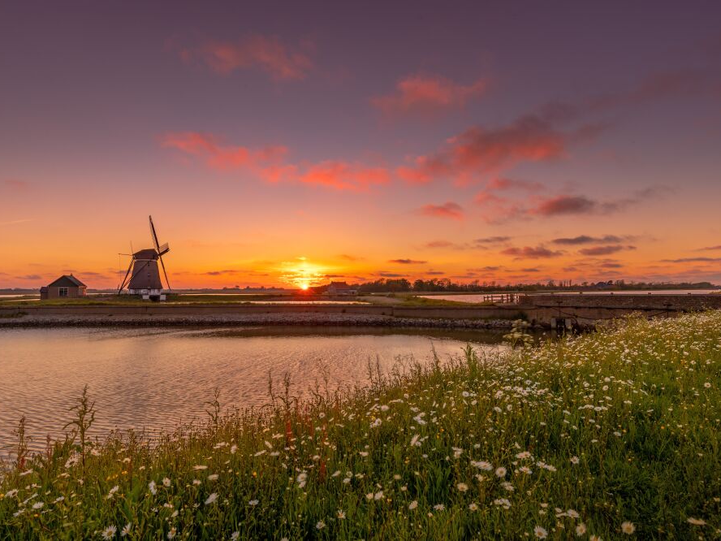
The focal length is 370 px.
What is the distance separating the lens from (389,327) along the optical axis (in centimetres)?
4955

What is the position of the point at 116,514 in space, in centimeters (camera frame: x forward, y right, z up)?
(430, -290, -290)

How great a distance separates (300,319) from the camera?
53.9 meters

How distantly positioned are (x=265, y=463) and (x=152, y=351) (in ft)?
96.6

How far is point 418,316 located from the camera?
54.6m

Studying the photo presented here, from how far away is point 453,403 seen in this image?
6.93 m

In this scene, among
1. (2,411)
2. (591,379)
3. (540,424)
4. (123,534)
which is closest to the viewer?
(123,534)

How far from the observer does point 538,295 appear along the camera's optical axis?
6341cm

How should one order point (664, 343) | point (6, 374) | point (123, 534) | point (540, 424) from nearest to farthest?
point (123, 534)
point (540, 424)
point (664, 343)
point (6, 374)

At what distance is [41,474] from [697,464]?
9183mm

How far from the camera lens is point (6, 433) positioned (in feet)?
38.2

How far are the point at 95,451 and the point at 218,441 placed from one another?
410cm

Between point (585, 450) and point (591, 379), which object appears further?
point (591, 379)

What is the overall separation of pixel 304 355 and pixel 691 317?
23.0m

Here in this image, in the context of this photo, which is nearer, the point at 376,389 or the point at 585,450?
the point at 585,450

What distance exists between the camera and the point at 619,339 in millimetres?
14113

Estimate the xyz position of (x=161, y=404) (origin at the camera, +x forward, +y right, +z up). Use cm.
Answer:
(1501, -822, -553)

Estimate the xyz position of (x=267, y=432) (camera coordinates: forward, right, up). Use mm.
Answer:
(6996, -1773, -3087)

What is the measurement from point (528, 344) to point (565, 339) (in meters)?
5.85

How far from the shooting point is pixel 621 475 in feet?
15.7

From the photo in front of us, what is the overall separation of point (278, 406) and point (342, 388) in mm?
6035

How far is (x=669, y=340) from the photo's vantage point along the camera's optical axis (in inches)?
479

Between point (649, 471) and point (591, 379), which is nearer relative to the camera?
point (649, 471)
